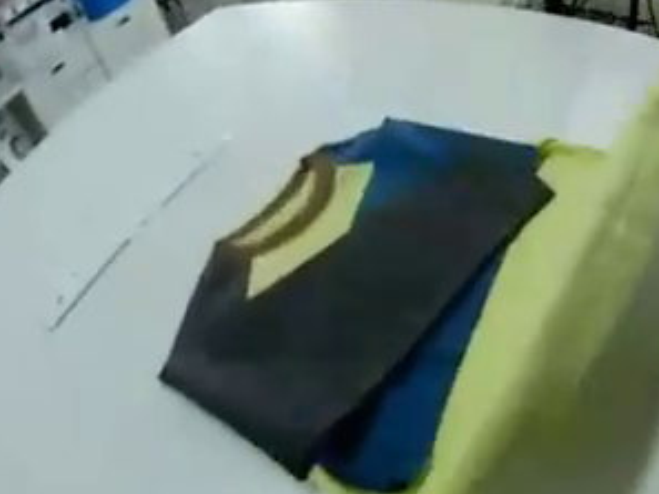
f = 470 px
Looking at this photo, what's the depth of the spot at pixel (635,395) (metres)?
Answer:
0.221 metres
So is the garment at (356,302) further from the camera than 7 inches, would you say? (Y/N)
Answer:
Y
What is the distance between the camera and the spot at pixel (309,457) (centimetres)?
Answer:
24.7 centimetres
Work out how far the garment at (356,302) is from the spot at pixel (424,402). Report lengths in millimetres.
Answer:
88 millimetres
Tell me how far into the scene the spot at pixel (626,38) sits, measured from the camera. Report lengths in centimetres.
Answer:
51.0 centimetres
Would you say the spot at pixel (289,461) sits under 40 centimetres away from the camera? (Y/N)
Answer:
Y
